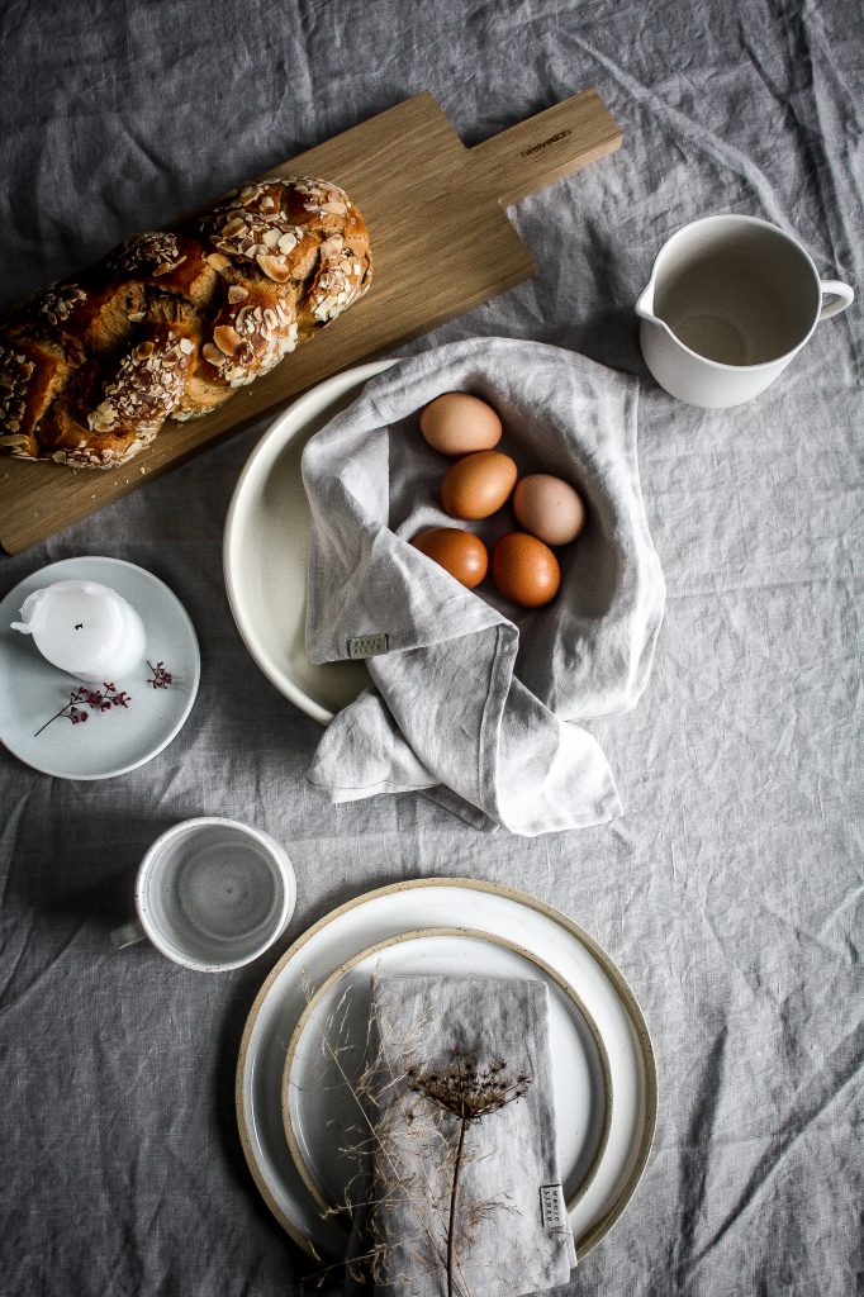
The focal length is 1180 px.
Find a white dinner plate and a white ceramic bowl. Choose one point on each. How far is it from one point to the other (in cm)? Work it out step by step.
White dinner plate: at (416, 917), depth ≈ 75.5 cm
White ceramic bowl: at (286, 552), depth ≈ 77.5 cm
Gap in the image plane ≈ 24.9 cm
Depth gap = 77.5 - 75.5 = 2.0 cm
Straight-line distance = sqrt(gap in the image plane^2 + depth gap^2) = sqrt(24.9^2 + 2.0^2) = 25.0 cm
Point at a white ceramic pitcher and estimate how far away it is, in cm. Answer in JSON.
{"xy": [730, 308], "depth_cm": 79.6}
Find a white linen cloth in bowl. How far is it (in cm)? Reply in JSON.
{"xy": [463, 641], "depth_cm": 72.4}
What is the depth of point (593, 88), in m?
0.828
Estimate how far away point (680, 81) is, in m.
0.836
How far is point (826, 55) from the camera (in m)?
0.839
